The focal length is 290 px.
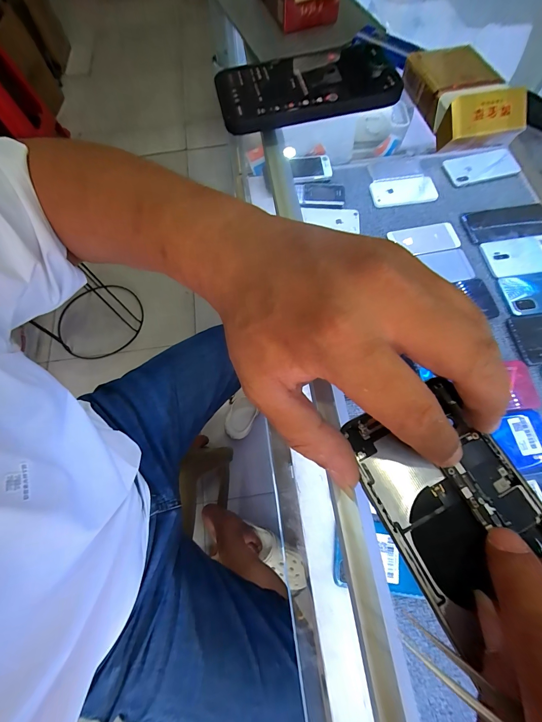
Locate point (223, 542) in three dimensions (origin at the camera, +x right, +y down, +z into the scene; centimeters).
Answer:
(-11.4, 43.3, 70.5)

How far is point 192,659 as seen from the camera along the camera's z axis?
406 mm

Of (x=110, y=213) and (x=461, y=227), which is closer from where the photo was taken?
(x=110, y=213)

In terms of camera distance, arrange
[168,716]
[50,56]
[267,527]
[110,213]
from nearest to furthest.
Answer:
[110,213], [168,716], [267,527], [50,56]

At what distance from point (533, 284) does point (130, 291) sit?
127.3cm

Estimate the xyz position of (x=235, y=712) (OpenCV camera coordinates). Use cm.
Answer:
(-4.7, 47.3, 39.7)

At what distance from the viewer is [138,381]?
55.4 centimetres

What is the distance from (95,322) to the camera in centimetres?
125.1

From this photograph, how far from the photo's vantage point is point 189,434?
57.0 cm

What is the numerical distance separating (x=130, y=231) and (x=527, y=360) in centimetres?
55.7

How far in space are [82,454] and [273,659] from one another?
40.8 cm

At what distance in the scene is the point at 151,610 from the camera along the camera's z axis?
1.373ft

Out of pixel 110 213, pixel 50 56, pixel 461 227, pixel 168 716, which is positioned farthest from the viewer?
pixel 50 56

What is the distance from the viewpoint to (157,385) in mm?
554

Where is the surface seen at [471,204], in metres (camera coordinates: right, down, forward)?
(0.384, -0.300, 0.564)

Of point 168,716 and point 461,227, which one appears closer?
point 168,716

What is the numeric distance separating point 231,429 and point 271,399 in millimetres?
933

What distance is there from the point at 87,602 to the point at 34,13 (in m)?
2.450

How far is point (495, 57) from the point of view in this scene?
19.70 inches

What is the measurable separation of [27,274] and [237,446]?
0.899 m

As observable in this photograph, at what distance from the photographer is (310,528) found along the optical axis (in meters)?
0.387

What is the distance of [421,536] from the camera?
0.139 metres

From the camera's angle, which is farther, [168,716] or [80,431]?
[168,716]
